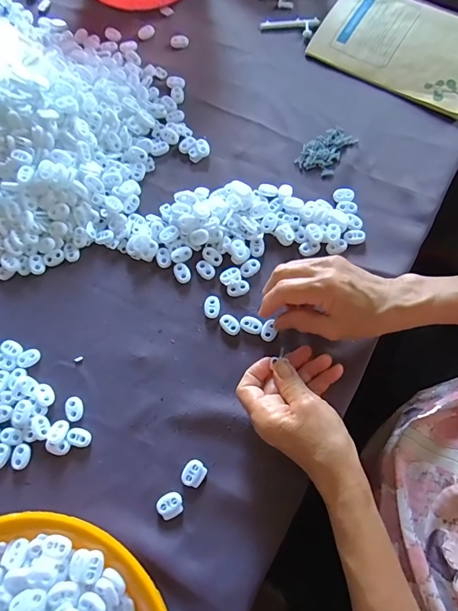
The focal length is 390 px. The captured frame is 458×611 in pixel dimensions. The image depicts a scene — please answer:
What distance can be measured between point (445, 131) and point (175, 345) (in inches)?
15.85

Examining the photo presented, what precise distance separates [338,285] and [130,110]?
0.336 m

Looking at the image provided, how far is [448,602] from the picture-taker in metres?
0.269

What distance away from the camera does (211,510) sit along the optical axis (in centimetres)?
33.4

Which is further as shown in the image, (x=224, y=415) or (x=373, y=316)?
(x=224, y=415)

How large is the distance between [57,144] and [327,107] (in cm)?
31.8

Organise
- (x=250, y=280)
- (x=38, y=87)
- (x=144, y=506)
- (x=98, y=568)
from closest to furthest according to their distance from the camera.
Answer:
(x=98, y=568) → (x=144, y=506) → (x=250, y=280) → (x=38, y=87)

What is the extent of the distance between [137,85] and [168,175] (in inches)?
5.24

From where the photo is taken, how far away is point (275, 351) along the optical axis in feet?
1.228

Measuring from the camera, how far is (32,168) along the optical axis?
0.438 m

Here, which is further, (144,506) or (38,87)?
(38,87)

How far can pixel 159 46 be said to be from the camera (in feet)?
1.778

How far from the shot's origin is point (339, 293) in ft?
1.025

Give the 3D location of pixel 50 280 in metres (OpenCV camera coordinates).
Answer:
(-0.188, -0.024, 0.430)

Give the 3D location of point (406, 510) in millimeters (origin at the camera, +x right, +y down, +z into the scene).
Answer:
(147, 170, 304)

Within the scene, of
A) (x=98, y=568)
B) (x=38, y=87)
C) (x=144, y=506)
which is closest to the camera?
(x=98, y=568)

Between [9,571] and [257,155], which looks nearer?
[9,571]

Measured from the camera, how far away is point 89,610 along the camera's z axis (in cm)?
28.5

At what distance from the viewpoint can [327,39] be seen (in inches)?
20.12

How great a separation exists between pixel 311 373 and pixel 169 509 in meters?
0.173

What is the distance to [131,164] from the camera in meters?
0.465

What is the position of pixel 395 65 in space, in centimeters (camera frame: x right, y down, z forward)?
(20.7, -29.1, 48.4)

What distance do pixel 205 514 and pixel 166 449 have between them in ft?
0.218
